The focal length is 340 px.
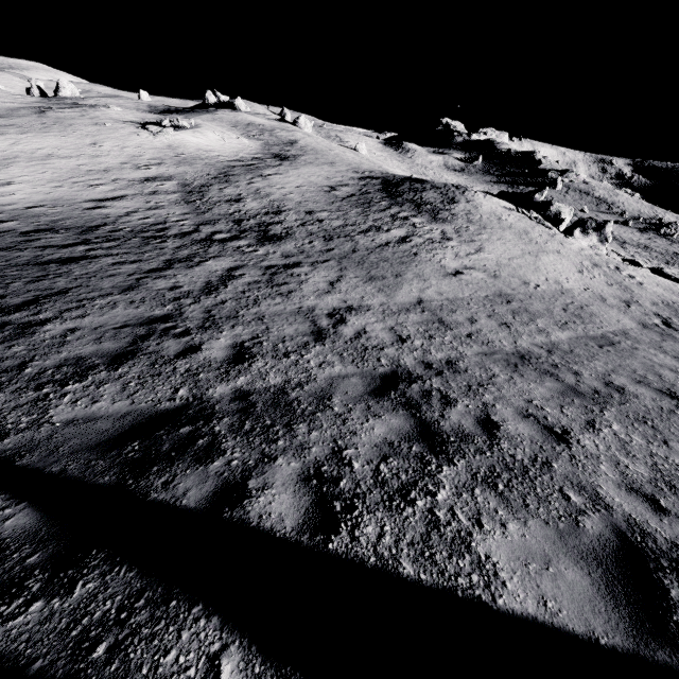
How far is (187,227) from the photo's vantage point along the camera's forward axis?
1719cm

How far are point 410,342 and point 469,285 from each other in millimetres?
6807

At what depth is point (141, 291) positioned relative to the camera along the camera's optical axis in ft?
31.9

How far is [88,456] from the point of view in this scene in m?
4.11

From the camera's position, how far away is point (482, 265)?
661 inches

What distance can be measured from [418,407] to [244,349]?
384cm

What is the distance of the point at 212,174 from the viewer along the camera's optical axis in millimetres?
28297

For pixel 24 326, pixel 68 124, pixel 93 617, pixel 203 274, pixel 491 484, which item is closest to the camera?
pixel 93 617

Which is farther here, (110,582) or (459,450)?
(459,450)

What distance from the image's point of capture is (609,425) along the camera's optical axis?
5.96 meters

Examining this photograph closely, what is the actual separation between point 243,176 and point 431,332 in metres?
26.2

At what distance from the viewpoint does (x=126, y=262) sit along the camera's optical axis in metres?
12.1

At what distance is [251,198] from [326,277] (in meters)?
14.5

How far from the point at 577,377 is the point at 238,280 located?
10058mm

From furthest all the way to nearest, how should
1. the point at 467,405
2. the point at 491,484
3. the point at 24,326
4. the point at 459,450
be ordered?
the point at 24,326 > the point at 467,405 > the point at 459,450 > the point at 491,484

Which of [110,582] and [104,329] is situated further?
[104,329]

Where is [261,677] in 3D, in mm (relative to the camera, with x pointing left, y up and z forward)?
(507, -2197, 2207)

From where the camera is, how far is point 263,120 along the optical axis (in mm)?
62656

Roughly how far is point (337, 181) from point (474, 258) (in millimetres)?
18484

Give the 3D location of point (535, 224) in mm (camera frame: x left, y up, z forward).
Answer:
(-15054, 8853, 26109)

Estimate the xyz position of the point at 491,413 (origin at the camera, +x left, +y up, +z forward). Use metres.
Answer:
(-2.66, -1.29, 5.93)

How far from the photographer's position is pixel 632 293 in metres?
16.9

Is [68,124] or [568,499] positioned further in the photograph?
[68,124]
